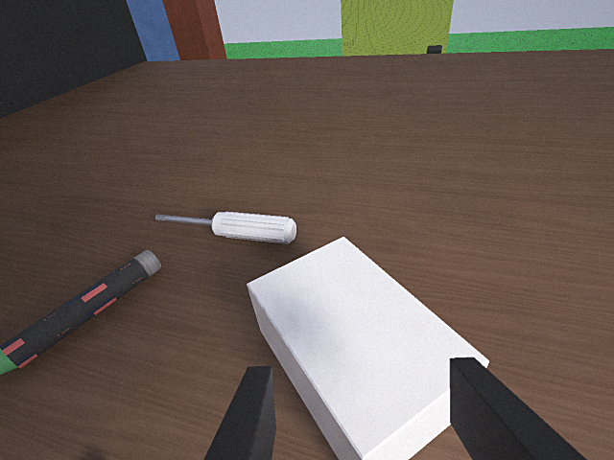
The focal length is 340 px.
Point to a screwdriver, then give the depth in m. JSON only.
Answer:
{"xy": [244, 226], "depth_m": 0.262}

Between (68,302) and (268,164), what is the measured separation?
22.4 centimetres

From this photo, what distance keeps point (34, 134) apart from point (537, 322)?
2.188ft

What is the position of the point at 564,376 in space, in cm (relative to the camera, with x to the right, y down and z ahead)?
(12.6, 7.2, 16.9)

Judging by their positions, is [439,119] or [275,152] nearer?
[275,152]

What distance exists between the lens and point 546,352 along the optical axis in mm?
179

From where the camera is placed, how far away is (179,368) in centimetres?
19.2

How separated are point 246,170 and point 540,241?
27.2 cm

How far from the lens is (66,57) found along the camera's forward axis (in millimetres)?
703

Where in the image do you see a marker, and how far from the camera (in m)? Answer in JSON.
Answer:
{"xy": [76, 311], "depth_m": 0.213}

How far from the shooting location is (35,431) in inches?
6.78

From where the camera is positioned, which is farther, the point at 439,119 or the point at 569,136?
the point at 439,119

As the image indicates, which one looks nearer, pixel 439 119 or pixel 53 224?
pixel 53 224

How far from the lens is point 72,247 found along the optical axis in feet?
0.950

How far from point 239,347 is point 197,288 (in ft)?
0.199

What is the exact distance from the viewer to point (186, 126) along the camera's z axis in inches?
19.28

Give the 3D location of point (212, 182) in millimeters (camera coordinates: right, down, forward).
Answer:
(-97, -49, 354)

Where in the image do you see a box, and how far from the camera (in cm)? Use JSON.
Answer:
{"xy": [360, 352], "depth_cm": 14.2}

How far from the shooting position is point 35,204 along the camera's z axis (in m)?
0.353

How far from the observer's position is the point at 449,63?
0.607 metres
